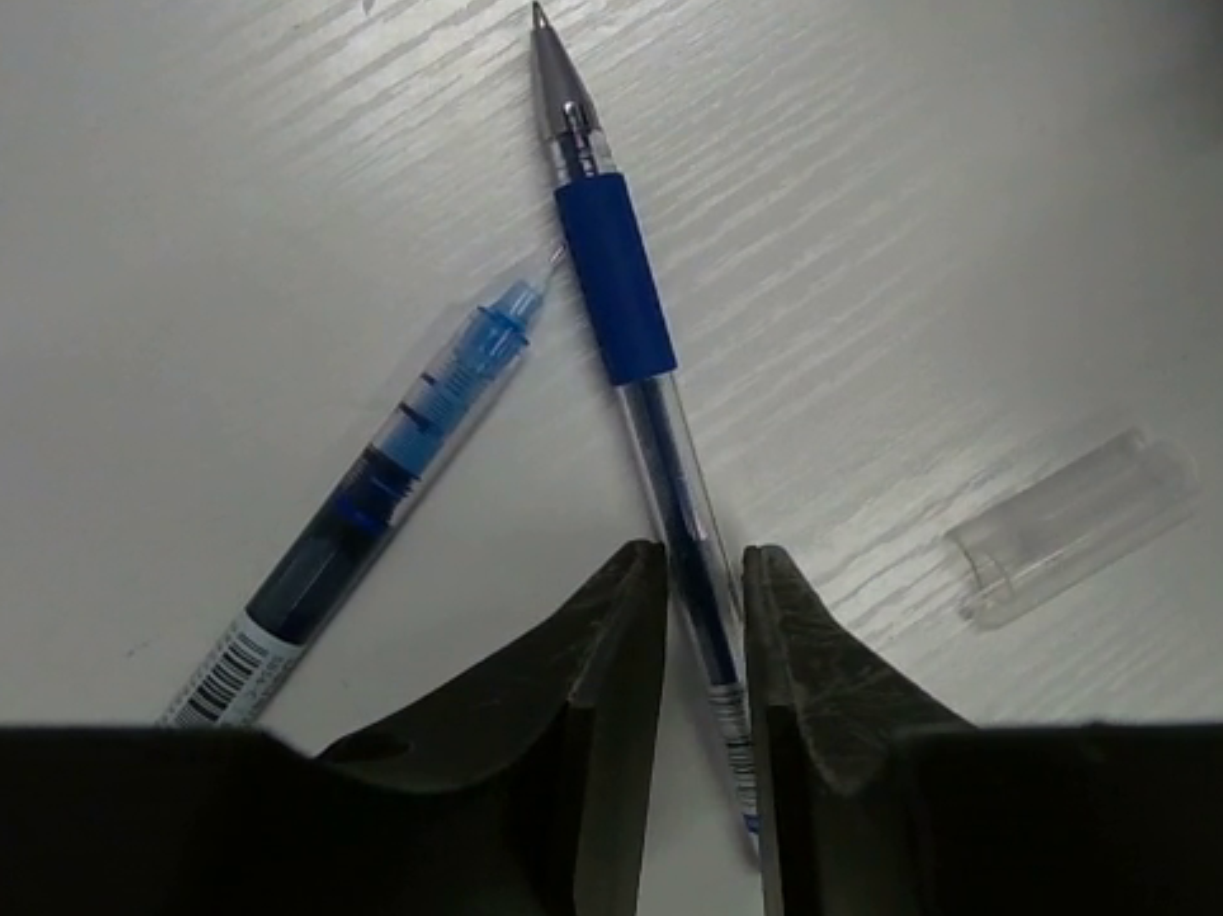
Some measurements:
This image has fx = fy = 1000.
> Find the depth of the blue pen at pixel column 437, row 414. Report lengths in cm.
13.6 cm from the camera.
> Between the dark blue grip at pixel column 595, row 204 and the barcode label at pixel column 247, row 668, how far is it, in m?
Straight line: 0.079 m.
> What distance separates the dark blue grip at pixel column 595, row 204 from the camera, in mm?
Approximately 139 mm.
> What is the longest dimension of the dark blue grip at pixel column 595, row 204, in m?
It's 0.029 m long.
